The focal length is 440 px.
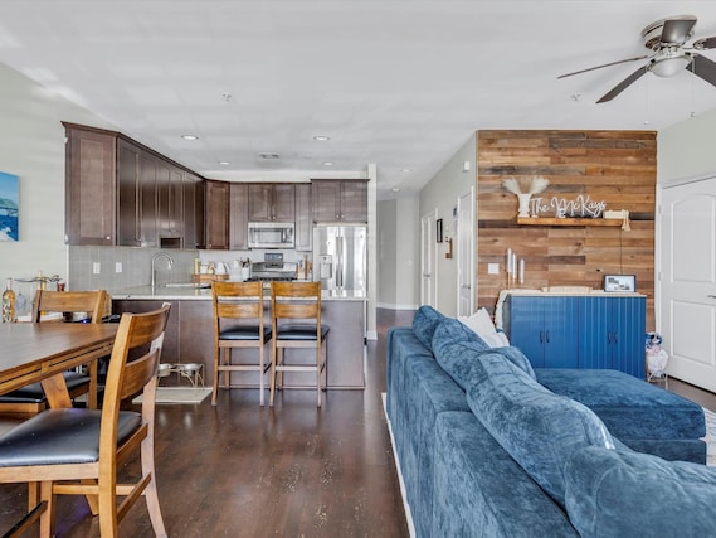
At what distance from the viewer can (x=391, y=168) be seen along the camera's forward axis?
265 inches

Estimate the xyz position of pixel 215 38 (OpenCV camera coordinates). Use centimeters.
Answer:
(-91, -147, 281)

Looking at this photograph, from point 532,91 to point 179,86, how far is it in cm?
288

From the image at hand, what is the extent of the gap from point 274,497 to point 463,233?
413cm

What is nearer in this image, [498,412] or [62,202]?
[498,412]

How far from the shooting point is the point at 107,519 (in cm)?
146

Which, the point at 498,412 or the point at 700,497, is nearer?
the point at 700,497

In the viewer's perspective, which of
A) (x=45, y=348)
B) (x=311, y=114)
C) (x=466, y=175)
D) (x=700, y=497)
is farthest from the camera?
(x=466, y=175)

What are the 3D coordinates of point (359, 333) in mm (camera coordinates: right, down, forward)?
(11, 589, 4079)

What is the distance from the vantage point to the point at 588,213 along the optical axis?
16.1 feet

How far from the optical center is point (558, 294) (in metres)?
4.49

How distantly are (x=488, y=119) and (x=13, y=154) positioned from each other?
4.08 metres

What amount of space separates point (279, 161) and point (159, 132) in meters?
1.74

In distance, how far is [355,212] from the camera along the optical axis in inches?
261

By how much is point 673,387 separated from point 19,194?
19.7 ft

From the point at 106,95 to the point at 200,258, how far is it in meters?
3.69

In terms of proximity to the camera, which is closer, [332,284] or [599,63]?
[599,63]

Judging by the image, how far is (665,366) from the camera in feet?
14.9

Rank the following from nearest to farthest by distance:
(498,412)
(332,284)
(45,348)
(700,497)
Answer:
(700,497) → (498,412) → (45,348) → (332,284)

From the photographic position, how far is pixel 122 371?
57.7 inches

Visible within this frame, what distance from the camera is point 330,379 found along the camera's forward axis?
161 inches

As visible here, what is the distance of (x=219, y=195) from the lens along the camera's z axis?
6743 mm

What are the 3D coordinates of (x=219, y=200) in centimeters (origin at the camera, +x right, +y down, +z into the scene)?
(-211, -104, 674)
